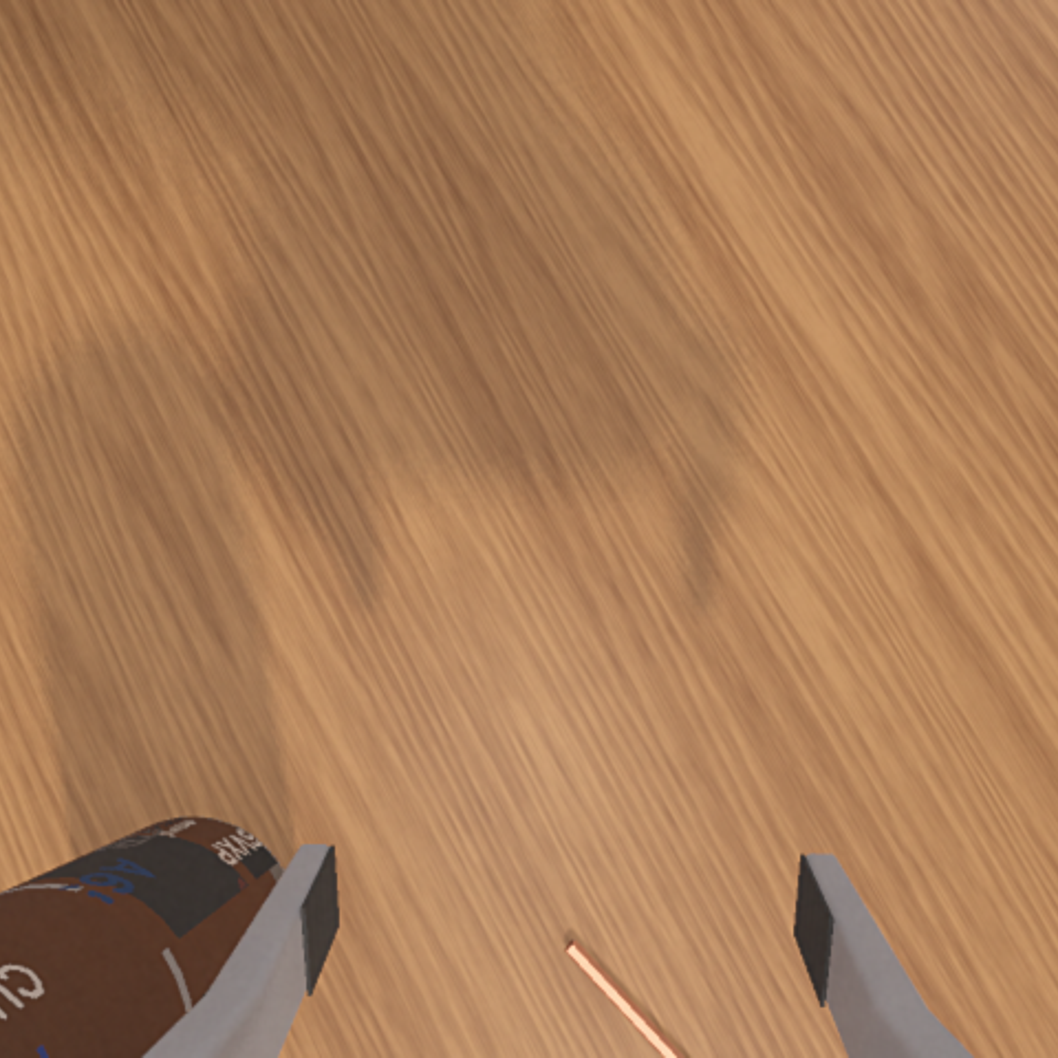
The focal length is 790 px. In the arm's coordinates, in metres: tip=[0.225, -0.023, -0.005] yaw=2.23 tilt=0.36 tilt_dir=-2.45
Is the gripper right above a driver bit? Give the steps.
Driver bit: at (622, 1001)
Spot straight below the gripper: (569, 806)
Offset right in the image: about 0.013 m
Offset up in the image: about -0.042 m
Image right, in the arm's axes = (cos(yaw), sin(yaw)) = (cos(2.23), sin(2.23)) = (-0.612, 0.790)
Image up, in the arm's axes = (-sin(yaw), cos(yaw)) = (-0.790, -0.612)
Move = offset right * image right + offset up * image up = 0.013 * (-0.612, 0.790) + (-0.042) * (-0.790, -0.612) = (0.025, 0.036) m
Target = tip + move = (0.225, -0.023) + (0.025, 0.036) = (0.250, 0.013) m
Length of the move = sqrt(0.025^2 + 0.036^2) = 0.044 m
Lined up (within 0.02 m)? 0.044 >= 0.02, so no
